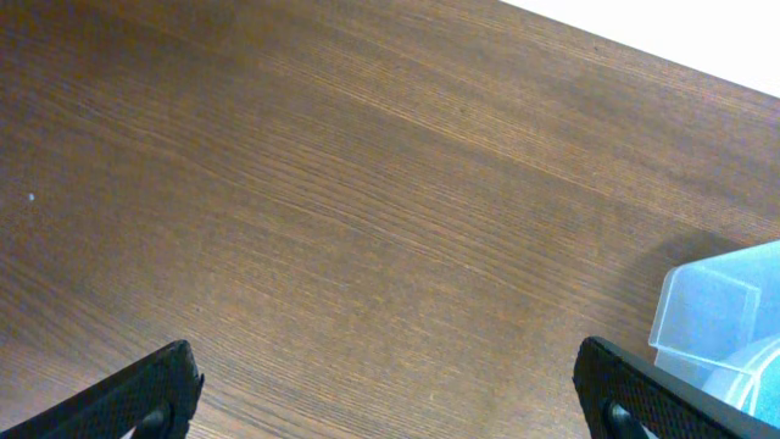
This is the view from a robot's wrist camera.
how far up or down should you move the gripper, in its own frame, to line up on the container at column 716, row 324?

13.5 centimetres down

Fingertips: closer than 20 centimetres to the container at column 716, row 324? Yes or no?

no

